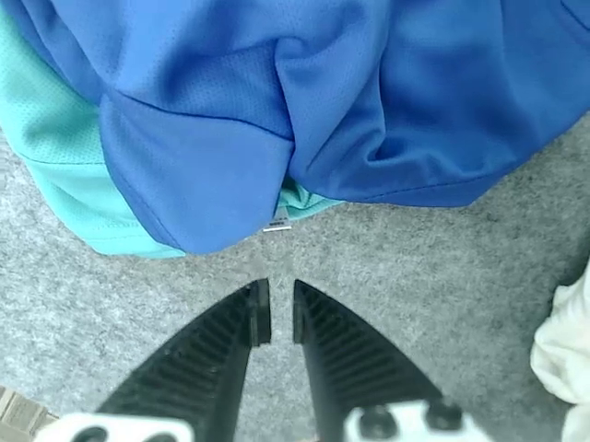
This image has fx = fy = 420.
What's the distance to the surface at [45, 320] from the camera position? Around 0.23 m.
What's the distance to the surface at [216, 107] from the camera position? Around 0.14 m.
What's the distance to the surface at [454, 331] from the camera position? Around 0.24 m.
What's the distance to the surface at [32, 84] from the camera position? Around 0.14 m.
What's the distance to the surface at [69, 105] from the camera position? Around 0.15 m.
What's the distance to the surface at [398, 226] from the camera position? Around 0.22 m.
